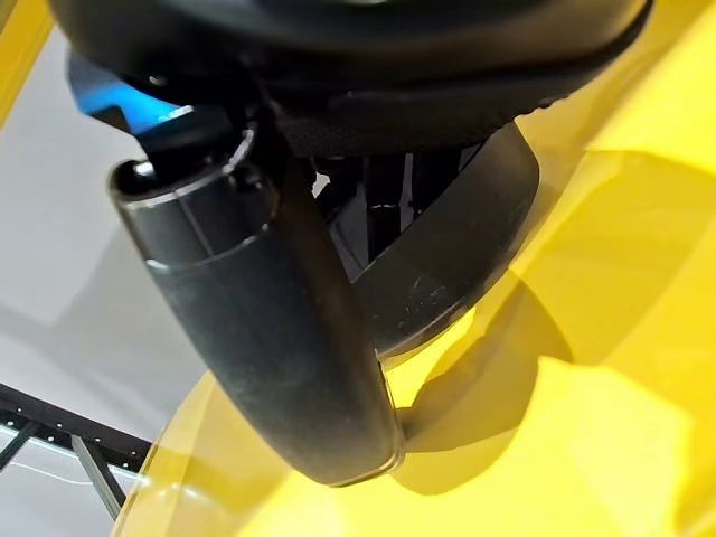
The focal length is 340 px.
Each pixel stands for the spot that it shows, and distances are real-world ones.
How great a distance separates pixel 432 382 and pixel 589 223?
0.071 metres

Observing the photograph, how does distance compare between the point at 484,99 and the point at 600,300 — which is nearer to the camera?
the point at 484,99

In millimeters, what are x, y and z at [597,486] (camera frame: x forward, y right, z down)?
(72, 52, 45)

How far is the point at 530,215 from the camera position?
0.123 metres

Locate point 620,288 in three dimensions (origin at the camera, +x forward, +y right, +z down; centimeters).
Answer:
(9.0, 7.0, 0.3)

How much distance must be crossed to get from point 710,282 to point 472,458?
0.233ft

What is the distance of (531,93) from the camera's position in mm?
49

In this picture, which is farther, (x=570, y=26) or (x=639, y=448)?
(x=639, y=448)

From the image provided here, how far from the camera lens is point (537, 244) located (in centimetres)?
11.4

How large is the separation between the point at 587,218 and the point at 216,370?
0.114 meters

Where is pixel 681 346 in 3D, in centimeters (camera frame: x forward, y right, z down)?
(7.4, 7.1, 1.5)

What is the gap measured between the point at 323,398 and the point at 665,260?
91mm

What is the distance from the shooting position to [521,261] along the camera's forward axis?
115mm

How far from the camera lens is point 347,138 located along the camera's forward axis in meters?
0.057

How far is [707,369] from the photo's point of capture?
0.224 ft

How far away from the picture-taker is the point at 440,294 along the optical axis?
0.109 metres

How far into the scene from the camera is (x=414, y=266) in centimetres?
10.4

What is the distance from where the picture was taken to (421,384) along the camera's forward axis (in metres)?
0.118

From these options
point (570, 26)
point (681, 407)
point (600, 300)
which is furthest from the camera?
point (600, 300)

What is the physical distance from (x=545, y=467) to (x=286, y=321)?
72 mm

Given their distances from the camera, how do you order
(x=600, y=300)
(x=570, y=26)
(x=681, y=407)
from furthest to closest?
(x=600, y=300), (x=681, y=407), (x=570, y=26)

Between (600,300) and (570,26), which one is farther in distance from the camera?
(600,300)
